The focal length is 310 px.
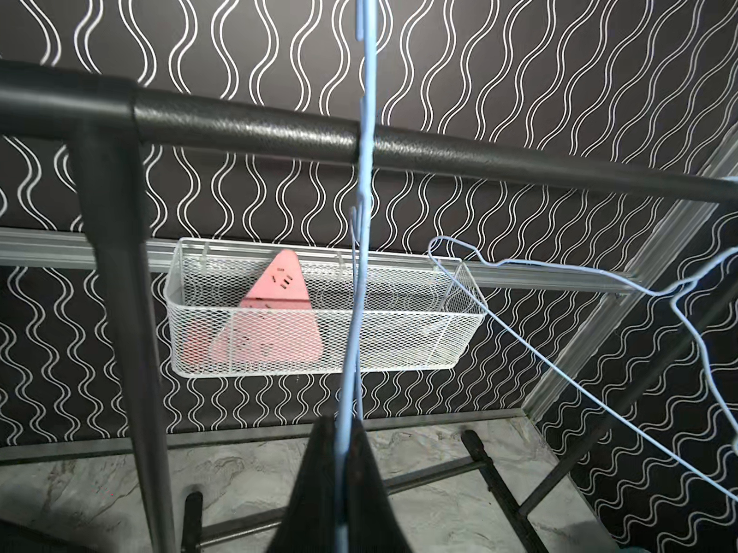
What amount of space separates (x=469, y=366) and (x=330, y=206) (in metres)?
0.516

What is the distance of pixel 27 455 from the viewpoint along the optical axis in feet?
1.550

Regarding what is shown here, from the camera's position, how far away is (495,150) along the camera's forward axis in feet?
0.447

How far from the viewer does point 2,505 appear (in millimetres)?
422

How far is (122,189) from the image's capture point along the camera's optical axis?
0.302 ft

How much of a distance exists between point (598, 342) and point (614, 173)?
73.3cm

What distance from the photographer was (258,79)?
0.307 metres

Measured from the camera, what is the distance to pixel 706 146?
55.7 cm

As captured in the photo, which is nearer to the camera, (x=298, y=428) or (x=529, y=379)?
(x=298, y=428)

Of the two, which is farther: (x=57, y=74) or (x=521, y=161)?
(x=521, y=161)

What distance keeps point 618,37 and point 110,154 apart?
0.582 m

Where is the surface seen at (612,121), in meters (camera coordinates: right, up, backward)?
(0.359, 0.217, -0.484)

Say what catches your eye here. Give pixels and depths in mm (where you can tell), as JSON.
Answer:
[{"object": "light blue wire hanger", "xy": [361, 192]}, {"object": "black rail", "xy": [481, 153], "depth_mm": 133}]

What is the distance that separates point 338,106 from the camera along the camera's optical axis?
13.43 inches

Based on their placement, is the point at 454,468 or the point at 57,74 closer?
the point at 57,74

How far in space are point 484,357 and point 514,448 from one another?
0.735 feet

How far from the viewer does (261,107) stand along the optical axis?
0.095 m

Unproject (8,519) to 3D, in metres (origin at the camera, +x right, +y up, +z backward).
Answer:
(-0.518, -0.328, -0.414)
